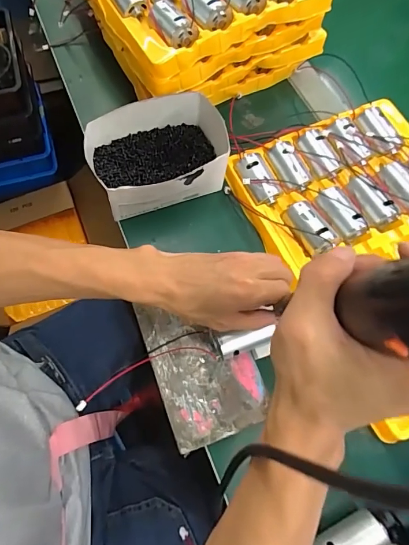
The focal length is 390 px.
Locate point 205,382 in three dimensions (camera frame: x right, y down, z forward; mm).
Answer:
(-7, 100, 402)

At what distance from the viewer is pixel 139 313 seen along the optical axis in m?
0.409

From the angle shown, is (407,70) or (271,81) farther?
(407,70)

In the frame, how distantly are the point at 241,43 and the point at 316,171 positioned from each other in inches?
6.73

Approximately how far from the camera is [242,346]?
0.390m

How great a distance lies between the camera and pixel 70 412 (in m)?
0.478

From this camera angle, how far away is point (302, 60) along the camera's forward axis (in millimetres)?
506

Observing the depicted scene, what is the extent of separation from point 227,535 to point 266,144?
1.284 ft

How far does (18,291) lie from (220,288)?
17.8 centimetres

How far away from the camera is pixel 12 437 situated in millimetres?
357

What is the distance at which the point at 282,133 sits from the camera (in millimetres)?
480

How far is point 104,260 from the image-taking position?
0.333 m

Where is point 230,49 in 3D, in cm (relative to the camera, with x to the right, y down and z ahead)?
(2.4, -25.9, 41.7)

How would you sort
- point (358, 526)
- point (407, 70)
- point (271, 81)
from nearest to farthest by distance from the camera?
1. point (358, 526)
2. point (271, 81)
3. point (407, 70)

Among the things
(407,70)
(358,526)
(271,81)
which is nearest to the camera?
(358,526)

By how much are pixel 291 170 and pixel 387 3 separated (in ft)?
1.727

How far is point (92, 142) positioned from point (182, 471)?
0.429 m

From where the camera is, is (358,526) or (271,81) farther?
(271,81)

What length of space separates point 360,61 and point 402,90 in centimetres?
10.4

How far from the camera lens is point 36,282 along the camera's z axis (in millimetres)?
324

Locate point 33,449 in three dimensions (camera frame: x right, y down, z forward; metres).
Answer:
(-0.170, 0.163, 0.376)

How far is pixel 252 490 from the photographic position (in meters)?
0.236
